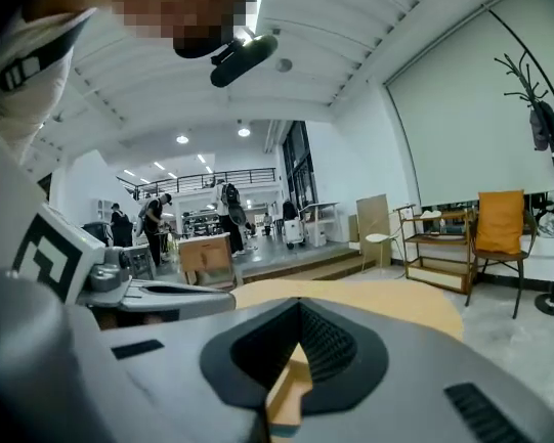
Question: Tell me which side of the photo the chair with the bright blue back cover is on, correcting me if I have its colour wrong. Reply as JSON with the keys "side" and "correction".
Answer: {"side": "right", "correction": "The chair's back cover is orange, not bright blue."}

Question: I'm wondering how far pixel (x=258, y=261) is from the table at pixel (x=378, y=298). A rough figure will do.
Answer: 199 centimetres

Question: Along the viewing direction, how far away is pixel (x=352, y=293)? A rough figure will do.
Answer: 59 centimetres

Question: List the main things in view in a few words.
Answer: Gripper, people, chairs, wooden shelf cart, coat rack, railing, ceiling lights

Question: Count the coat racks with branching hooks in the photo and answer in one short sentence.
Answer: There is one coat rack with branching hooks.

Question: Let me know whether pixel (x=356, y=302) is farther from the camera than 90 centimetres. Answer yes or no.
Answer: no

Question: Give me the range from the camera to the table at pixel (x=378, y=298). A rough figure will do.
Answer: 49 centimetres

